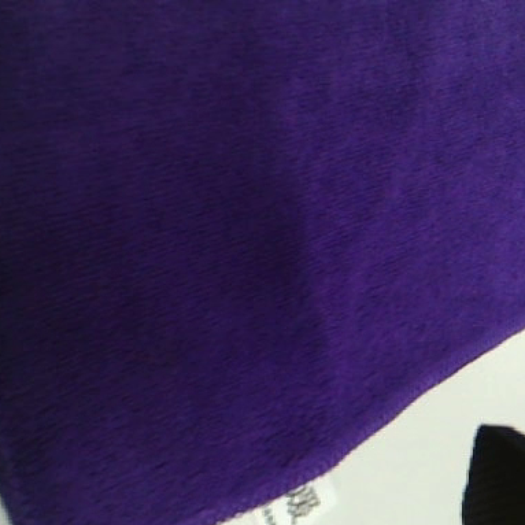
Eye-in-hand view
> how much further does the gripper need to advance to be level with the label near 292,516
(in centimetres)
4 centimetres
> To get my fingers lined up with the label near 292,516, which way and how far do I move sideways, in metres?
0.02 metres right
